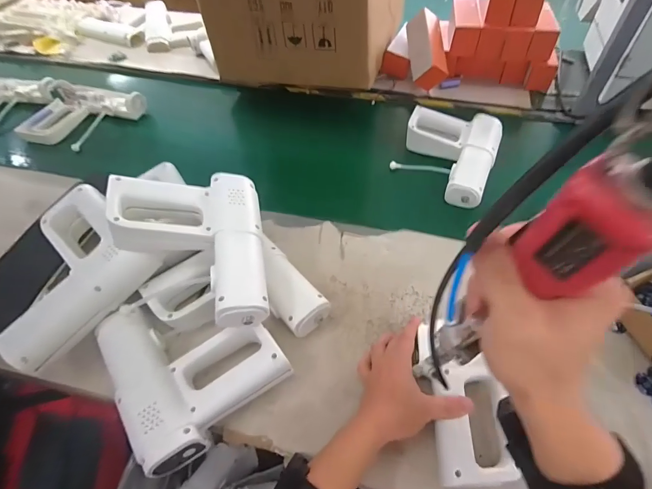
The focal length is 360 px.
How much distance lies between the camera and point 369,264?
0.56 m

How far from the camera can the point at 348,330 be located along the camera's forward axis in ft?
1.65

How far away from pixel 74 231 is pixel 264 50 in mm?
516

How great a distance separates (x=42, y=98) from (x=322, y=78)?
0.70 metres

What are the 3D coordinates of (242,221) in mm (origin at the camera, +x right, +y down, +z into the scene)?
(-108, -30, 488)

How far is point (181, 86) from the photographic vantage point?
3.080ft

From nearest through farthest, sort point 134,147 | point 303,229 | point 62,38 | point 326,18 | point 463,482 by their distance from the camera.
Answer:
1. point 463,482
2. point 303,229
3. point 326,18
4. point 134,147
5. point 62,38

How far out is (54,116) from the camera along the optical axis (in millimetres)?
882

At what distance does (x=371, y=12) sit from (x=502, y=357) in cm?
72.6

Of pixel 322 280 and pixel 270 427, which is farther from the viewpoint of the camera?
pixel 322 280

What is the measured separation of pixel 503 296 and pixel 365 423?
266mm

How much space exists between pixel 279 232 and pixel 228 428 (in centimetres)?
30.4

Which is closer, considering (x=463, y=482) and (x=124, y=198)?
(x=463, y=482)

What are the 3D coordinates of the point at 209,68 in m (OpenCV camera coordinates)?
(-0.307, -0.474, 0.990)

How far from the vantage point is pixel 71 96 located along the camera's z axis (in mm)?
898

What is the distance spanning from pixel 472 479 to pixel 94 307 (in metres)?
0.48

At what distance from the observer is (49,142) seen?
848 millimetres

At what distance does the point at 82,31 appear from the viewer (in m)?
1.14

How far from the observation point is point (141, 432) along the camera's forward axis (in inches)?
15.78

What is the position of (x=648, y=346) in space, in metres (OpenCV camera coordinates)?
(0.409, 0.129, 0.420)

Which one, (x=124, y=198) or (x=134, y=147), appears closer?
(x=124, y=198)

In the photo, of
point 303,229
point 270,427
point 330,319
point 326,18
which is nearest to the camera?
point 270,427

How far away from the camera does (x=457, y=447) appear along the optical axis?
0.37 metres
